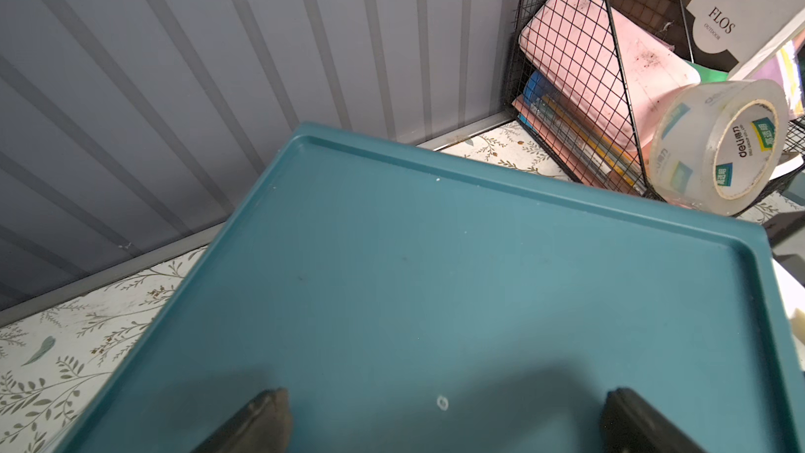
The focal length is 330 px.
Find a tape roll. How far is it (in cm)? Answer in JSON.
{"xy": [719, 137], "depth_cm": 26.7}
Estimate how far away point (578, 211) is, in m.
0.136
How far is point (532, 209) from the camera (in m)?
0.137
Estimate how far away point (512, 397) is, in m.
0.098
